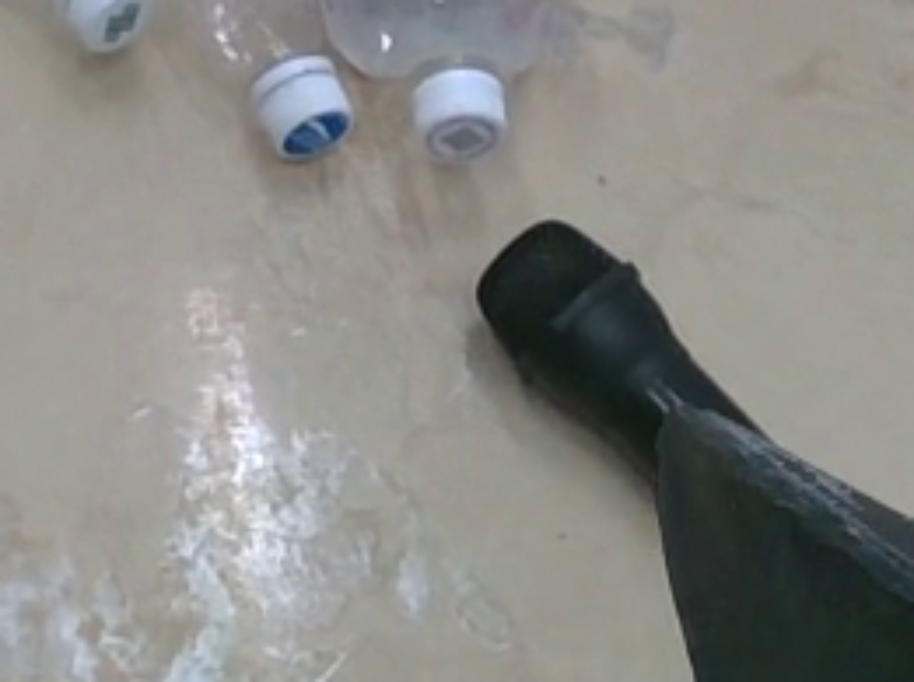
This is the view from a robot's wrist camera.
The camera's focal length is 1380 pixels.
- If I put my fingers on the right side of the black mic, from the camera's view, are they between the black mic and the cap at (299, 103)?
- No.
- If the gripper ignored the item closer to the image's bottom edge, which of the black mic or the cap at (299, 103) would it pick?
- The cap.
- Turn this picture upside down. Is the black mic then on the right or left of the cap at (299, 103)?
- Left.
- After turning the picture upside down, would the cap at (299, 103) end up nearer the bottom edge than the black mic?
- Yes.
